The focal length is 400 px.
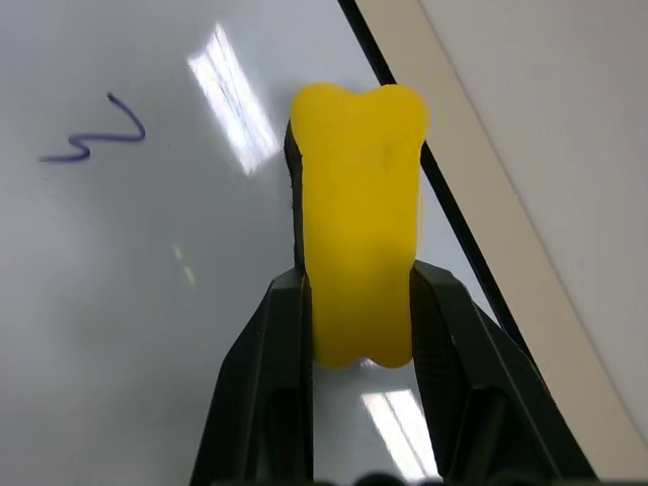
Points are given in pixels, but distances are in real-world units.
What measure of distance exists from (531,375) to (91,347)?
0.106 meters

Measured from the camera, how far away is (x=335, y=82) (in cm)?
11.6

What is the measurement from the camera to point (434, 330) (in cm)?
7.7

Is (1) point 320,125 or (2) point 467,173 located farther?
(2) point 467,173

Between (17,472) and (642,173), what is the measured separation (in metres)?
0.215

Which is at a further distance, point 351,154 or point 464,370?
point 351,154

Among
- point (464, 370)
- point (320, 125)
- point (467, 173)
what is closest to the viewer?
point (464, 370)

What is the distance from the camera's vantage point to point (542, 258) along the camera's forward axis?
0.445 feet

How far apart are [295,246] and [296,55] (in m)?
0.055

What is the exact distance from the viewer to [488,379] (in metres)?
0.062

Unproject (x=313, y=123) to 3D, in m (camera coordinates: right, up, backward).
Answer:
(-0.001, 0.028, -0.093)

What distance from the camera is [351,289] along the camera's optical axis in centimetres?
9.3

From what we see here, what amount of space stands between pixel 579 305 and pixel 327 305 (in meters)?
0.100

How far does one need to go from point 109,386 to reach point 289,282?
63mm

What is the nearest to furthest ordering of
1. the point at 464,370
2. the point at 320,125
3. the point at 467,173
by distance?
the point at 464,370
the point at 320,125
the point at 467,173

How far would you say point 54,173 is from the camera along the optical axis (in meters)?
0.107

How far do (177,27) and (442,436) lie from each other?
120mm

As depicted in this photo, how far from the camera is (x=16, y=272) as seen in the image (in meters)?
0.106

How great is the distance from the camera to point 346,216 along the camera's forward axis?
0.093 metres

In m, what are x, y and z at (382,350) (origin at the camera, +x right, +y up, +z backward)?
(0.015, -0.025, -0.093)

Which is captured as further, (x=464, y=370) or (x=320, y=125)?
(x=320, y=125)

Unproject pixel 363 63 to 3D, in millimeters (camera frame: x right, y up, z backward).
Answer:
(13, 53, -117)

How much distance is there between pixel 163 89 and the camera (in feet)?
0.361
